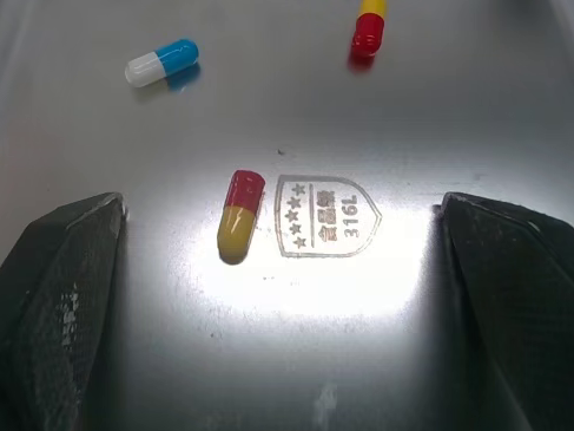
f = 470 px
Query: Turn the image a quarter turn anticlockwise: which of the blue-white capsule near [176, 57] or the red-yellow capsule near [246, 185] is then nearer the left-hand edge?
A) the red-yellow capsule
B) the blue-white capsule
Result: B
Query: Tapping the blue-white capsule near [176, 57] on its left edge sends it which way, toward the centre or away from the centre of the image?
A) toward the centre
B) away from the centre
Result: A
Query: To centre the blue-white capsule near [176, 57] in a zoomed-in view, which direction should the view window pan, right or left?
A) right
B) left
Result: B
